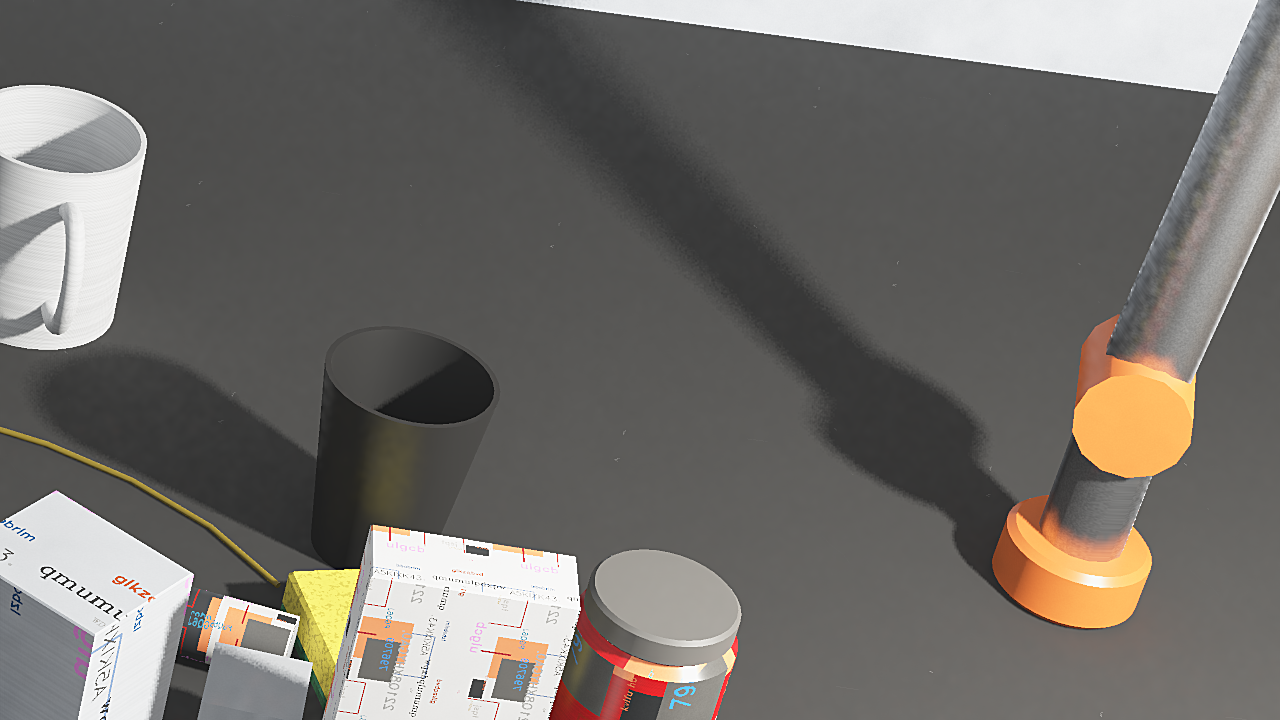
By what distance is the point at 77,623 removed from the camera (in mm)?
1449

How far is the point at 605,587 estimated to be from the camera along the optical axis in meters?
1.599

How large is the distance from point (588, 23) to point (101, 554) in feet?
2.966

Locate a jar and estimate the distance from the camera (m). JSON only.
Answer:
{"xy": [650, 641], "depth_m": 1.577}

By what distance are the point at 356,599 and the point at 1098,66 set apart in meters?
1.082

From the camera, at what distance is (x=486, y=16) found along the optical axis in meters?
2.293

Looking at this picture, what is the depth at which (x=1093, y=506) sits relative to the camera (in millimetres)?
1835

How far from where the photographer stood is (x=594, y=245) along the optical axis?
6.810ft

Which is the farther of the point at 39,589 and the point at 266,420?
the point at 266,420

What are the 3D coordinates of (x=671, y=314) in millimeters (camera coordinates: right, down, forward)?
(18, -26, 2031)

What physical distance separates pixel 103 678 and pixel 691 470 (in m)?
0.502

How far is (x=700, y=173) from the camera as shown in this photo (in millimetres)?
2183

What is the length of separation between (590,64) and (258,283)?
0.397 metres

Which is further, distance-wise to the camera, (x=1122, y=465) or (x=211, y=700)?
(x=1122, y=465)

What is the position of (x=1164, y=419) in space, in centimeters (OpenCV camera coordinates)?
(26.8, 3.0, 179.1)

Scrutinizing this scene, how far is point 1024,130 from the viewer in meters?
2.345

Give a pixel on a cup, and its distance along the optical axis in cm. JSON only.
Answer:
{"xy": [392, 452], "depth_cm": 168.8}

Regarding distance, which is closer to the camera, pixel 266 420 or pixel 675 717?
pixel 675 717

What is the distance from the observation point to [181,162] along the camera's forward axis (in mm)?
2040
